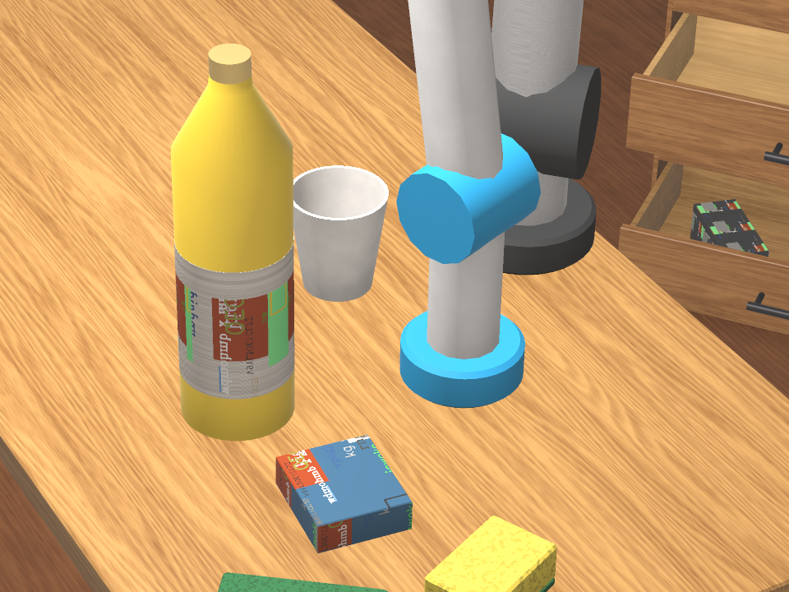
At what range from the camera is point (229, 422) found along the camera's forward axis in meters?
1.86

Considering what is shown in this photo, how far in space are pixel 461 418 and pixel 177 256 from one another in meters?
0.26

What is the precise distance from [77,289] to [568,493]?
466 mm

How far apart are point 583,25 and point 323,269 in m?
1.85

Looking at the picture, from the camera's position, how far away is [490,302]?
1882 millimetres

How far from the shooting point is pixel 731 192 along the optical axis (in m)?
3.33

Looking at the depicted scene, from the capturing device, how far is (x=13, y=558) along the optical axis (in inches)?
107.91

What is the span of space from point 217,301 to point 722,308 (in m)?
1.43

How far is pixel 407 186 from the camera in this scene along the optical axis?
6.006 ft

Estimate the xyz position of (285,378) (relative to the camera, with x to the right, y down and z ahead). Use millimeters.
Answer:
(-82, 63, 1865)

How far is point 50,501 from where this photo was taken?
1.81 metres

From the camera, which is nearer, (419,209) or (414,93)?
(419,209)

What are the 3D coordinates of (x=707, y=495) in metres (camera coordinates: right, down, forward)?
(0.232, 0.148, 1.829)

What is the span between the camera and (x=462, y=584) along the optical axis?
1688 millimetres

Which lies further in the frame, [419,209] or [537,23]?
[537,23]

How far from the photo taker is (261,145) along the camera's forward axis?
174.3cm

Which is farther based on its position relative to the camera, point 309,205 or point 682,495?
point 309,205

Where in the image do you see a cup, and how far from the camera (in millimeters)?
[338, 229], 1971 millimeters
